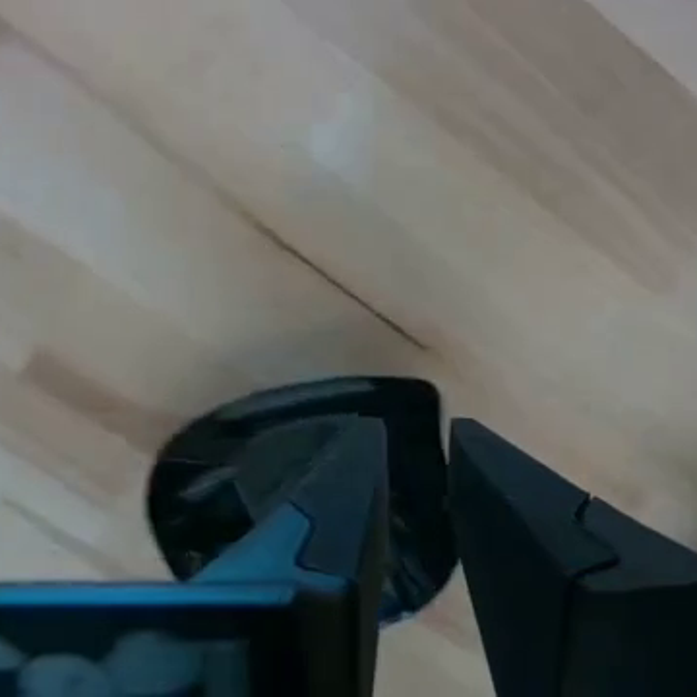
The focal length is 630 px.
Operator: how much further forward from the gripper tips to the rounded glossy black plate seen at (239, 483)
(Unit: centimetres)
Robot: 5.7 centimetres
Operator: left/right distance from the fingertips to the rounded glossy black plate seen at (239, 483)
(Unit: centimetres)
Robot: left by 4.8 centimetres
Operator: What is the up/down distance the TCP must travel in the tool frame to align with the rounded glossy black plate seen at (239, 483) in centimetres?
Robot: down by 4.4 centimetres
